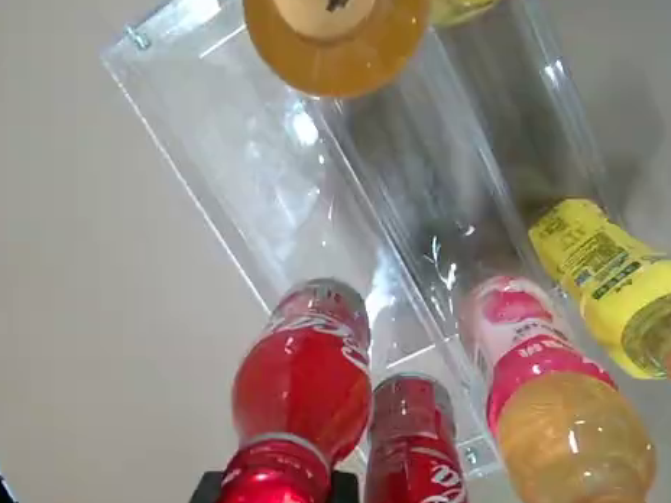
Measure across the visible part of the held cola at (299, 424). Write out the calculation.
Actual size ≈ 4.2 cm
Edge pixels: (234, 416), (364, 432)
Size in pixels = √((364 - 234)² + (432 - 416)²) = 131 px
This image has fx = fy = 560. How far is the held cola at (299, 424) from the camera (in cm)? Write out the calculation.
Depth = focal length · actual size / size in pixels = 560 · 4.2 / 131 = 18.0 cm
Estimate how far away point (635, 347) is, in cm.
29.6
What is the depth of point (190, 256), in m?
0.498
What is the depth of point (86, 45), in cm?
43.3
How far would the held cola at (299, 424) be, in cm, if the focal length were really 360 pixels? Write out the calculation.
Depth = focal length · actual size / size in pixels = 360 · 4.2 / 131 = 11.5 cm
